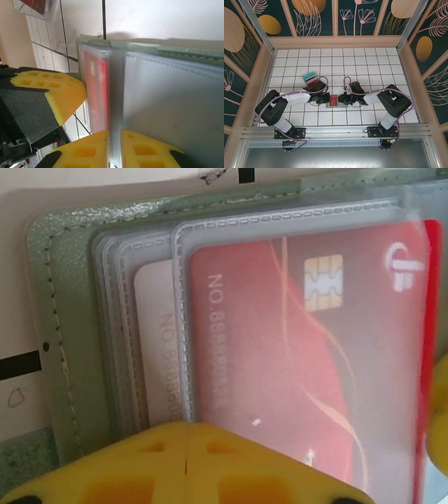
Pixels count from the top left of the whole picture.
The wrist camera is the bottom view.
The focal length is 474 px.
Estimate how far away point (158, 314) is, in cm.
8.5
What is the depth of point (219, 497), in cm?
6.7
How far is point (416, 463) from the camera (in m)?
0.112
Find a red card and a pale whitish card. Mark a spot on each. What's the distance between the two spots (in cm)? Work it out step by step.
Red card: at (325, 355), depth ≈ 9.4 cm
Pale whitish card: at (154, 342), depth ≈ 8.6 cm
Offset in the image plane ≈ 3.4 cm
Depth offset = 9.4 - 8.6 = 0.8 cm
Straight-line distance = √(offset in the image plane² + depth offset²) = √(3.4² + 0.8²) = 3.5 cm
